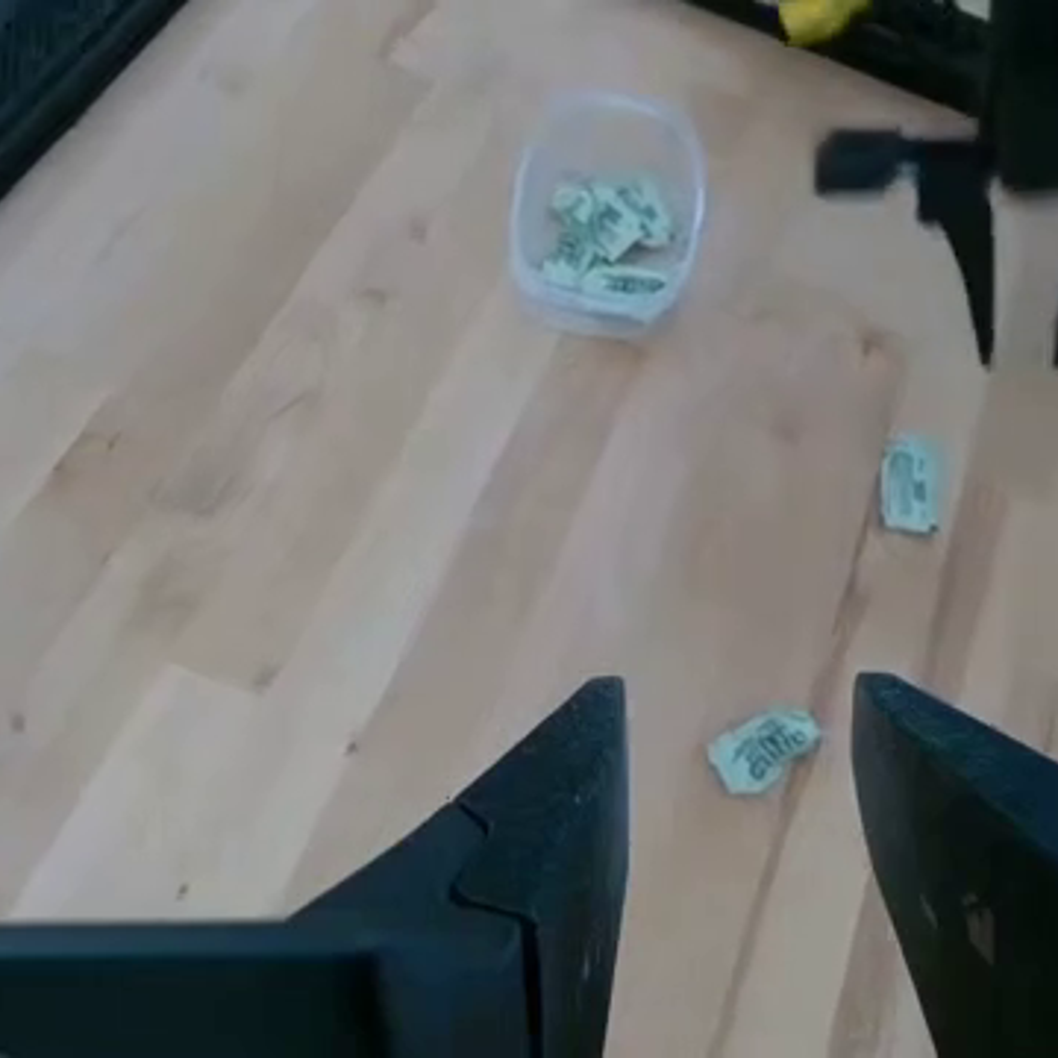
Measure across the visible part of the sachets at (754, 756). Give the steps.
True size ≈ 5.3 cm
Edge pixels: (718, 776), (817, 723)
Size in pixels = √((817 - 718)² + (776 - 723)²) = 112 px
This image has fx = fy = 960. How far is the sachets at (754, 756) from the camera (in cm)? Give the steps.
Distance from the camera = focal length × true size / size in pixels = 960 × 5.3 / 112 = 45.4 cm
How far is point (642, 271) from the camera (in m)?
0.52
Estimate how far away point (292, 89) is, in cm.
55.6
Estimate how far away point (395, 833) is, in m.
0.40
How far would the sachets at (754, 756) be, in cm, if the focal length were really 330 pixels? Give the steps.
Distance from the camera = focal length × true size / size in pixels = 330 × 5.3 / 112 = 15.6 cm
